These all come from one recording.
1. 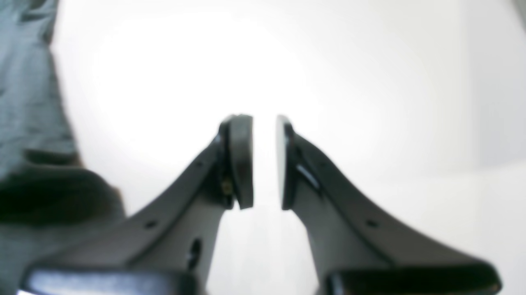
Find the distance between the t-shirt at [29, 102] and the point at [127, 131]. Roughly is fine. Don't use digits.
Nine centimetres
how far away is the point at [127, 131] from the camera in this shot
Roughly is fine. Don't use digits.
Nineteen centimetres
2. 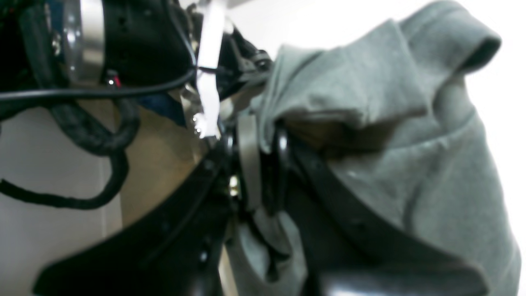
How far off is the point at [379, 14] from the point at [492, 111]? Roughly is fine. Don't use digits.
Twelve centimetres
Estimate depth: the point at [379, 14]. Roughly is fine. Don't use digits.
Twenty-one centimetres
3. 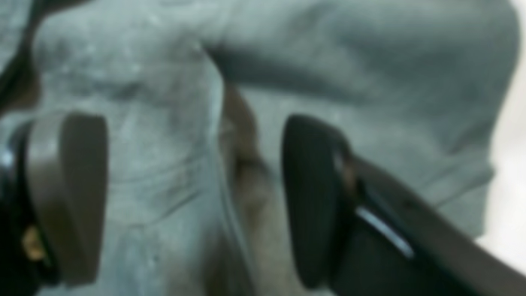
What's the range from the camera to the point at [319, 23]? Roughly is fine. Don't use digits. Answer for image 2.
Twenty-three centimetres
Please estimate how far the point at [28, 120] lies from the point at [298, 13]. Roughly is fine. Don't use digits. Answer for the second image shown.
One hundred forty-four centimetres
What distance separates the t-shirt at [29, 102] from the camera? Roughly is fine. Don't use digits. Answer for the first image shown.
Nineteen centimetres
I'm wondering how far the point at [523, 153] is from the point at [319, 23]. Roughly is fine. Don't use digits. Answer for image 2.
Nineteen centimetres
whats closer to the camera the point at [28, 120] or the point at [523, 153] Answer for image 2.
The point at [523, 153]
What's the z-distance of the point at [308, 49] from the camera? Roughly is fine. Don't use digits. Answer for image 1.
Twenty-two centimetres
